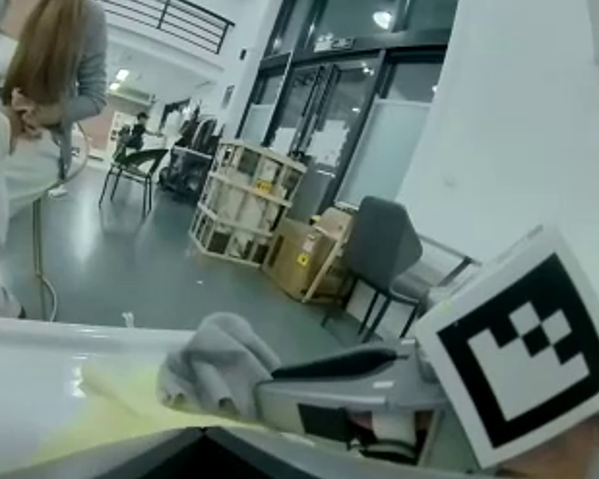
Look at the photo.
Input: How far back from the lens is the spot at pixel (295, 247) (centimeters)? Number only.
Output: 218
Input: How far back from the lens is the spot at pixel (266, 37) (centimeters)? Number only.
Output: 456
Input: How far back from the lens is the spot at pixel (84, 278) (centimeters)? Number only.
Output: 109
